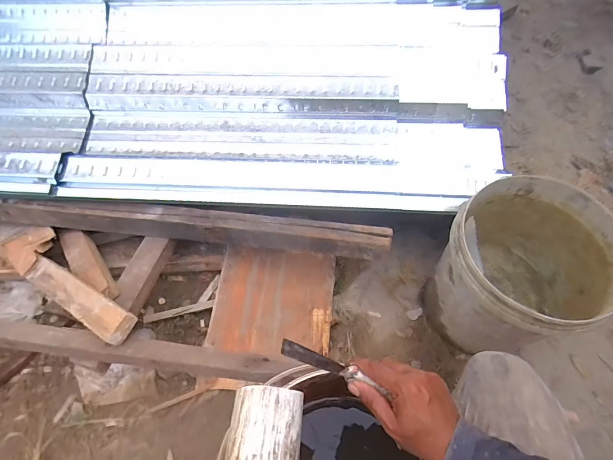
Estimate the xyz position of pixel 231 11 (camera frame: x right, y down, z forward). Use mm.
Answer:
(-214, -633, 1060)

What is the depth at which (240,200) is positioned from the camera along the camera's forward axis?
34.32 inches

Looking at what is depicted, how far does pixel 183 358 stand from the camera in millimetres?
661

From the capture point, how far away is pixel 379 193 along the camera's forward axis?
2.786ft

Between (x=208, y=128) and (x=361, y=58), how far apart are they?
0.469m

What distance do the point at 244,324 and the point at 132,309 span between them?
251 mm

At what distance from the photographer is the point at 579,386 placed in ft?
2.719

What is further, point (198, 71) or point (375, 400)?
point (198, 71)

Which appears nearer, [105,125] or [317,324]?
[317,324]

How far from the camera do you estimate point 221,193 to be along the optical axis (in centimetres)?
86.8

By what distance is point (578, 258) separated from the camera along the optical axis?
2.382ft

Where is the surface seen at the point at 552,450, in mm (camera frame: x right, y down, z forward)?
(320, 286, 453)

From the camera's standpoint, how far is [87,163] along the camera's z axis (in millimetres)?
894

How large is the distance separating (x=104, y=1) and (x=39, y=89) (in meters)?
0.312

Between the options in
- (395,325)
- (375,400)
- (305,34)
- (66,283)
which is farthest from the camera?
(305,34)

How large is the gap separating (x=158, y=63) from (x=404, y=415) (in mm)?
990

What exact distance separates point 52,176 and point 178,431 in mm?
653

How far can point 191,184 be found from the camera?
86.4cm

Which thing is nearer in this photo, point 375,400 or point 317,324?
point 375,400

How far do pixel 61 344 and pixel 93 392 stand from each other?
0.261 m

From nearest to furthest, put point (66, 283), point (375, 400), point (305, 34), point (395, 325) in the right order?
point (375, 400) < point (66, 283) < point (395, 325) < point (305, 34)

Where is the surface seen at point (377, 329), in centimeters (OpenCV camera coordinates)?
(18.4, 25.5, 91.5)

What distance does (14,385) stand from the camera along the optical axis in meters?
0.879
